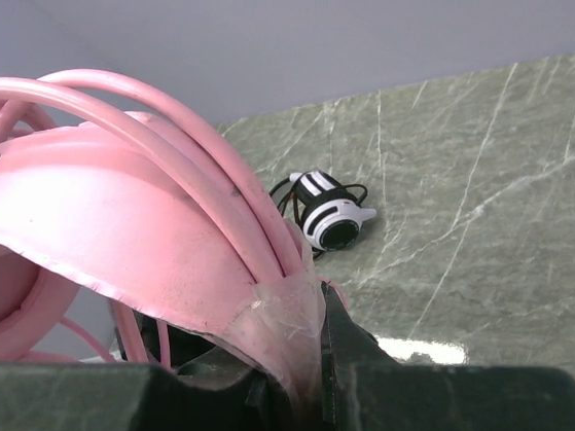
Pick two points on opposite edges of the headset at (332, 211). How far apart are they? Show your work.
Physical size ≈ 13.8 cm
Edges: (302, 173), (354, 239)
Size in pixels = sqrt((354 - 302)^2 + (239 - 173)^2) = 84 px
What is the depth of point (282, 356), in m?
0.09
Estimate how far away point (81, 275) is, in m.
0.08
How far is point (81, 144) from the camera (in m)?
0.10
